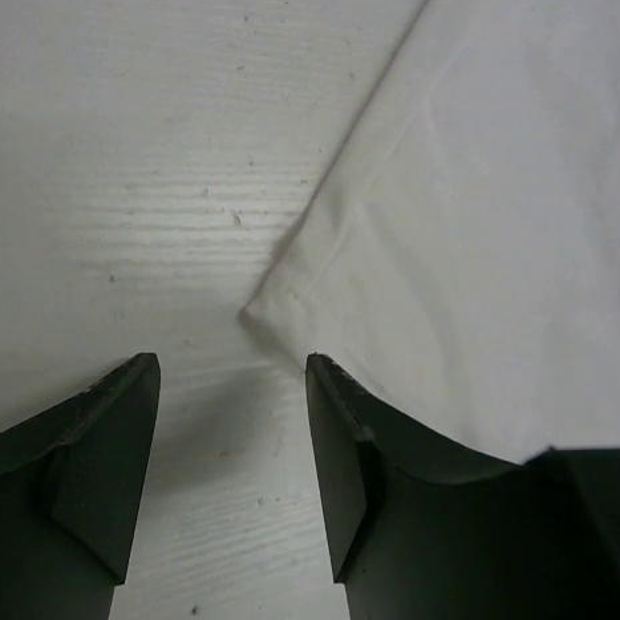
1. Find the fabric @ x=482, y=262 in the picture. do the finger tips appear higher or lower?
Lower.
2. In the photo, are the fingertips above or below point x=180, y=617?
Above.
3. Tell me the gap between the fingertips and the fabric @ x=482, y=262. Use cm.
11.4cm.
